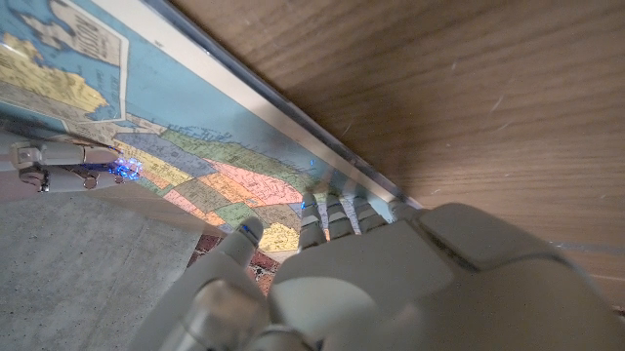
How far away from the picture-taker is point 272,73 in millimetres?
102

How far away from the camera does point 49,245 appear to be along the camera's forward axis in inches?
23.81
